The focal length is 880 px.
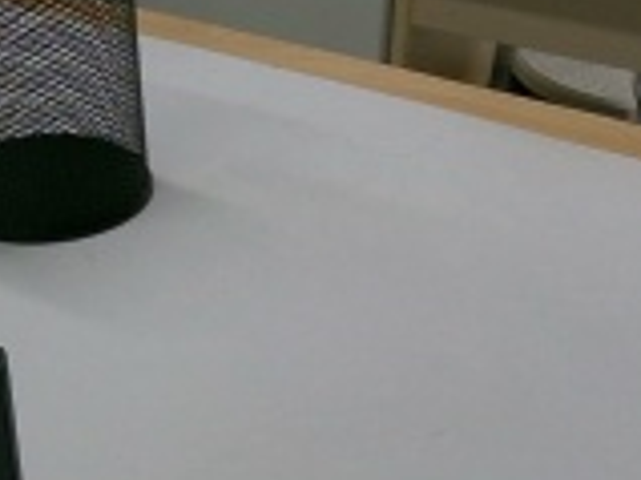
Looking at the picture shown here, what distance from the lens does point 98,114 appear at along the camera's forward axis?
31.0cm

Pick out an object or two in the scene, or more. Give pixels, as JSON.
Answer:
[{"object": "mesh cup", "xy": [18, 66]}]

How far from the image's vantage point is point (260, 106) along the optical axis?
1.449ft

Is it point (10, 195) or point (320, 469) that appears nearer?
point (320, 469)

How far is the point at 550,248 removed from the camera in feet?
1.10

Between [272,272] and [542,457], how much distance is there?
0.389 feet

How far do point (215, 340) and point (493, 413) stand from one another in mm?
89

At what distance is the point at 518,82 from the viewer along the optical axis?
2084mm

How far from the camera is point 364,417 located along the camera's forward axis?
0.25 metres

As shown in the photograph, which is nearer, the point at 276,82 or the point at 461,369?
the point at 461,369

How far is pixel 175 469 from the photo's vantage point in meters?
0.23

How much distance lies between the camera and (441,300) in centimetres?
30.0

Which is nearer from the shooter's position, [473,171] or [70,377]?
[70,377]

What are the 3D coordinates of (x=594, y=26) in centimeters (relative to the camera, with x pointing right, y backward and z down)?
(43.3, -141.9, -33.5)

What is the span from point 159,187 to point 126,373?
121 mm

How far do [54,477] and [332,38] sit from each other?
4.752ft

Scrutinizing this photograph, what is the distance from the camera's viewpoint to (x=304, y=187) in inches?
14.55

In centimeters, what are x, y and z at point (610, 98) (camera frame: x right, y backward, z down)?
(61.7, -189.4, -29.6)
